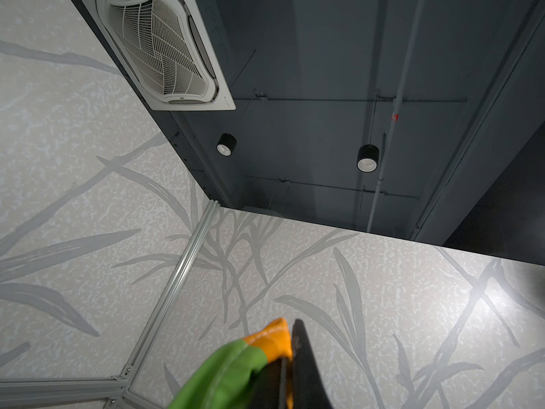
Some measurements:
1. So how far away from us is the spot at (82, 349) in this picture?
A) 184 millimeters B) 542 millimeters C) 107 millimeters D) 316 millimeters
B
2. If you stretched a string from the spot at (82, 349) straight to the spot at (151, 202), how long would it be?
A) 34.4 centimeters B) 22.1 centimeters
A
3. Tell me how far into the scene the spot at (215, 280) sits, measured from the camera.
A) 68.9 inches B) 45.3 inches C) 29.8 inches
C
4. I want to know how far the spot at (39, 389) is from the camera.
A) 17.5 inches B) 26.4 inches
A
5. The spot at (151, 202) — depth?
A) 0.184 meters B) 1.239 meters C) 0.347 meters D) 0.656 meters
D
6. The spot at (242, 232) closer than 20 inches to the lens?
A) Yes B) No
B
